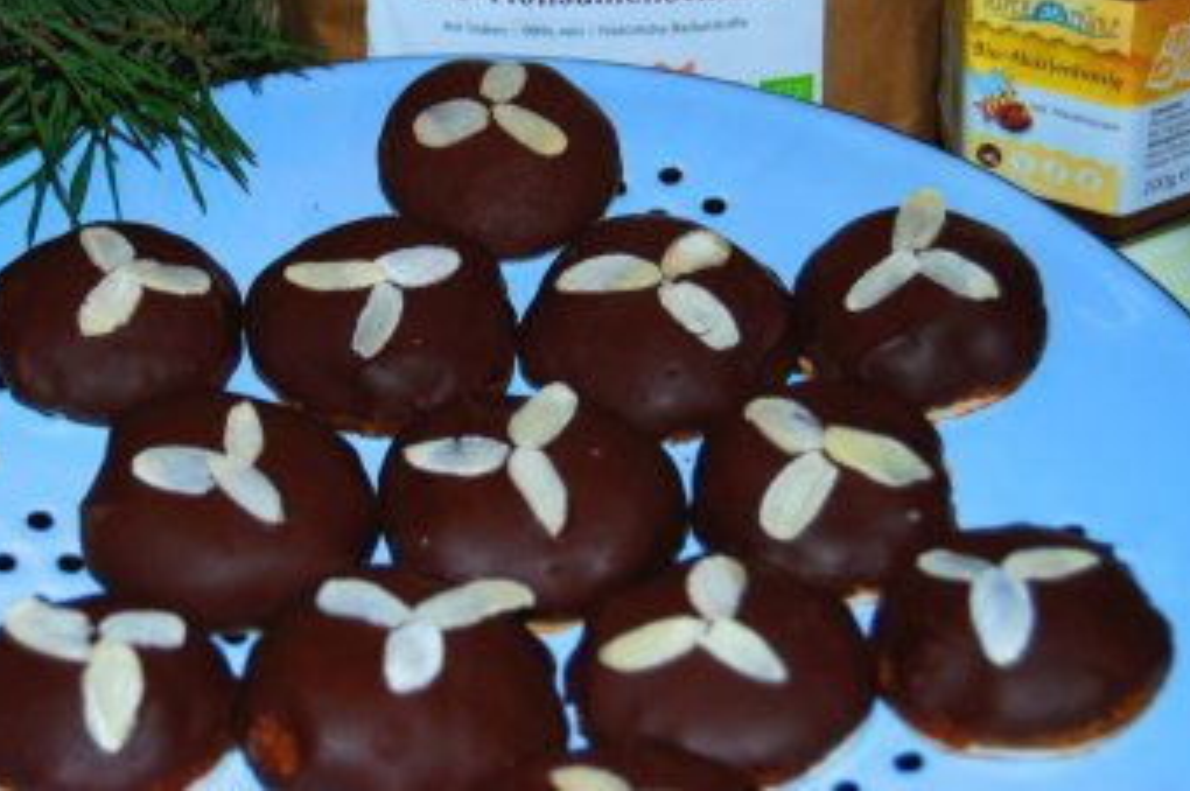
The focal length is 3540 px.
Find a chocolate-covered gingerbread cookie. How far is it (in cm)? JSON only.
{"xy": [498, 155], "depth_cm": 69.3}
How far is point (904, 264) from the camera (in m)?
0.659
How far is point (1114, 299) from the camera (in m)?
0.675
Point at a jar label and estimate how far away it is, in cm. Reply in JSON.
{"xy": [1104, 85], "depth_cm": 70.4}
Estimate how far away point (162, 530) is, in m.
0.614
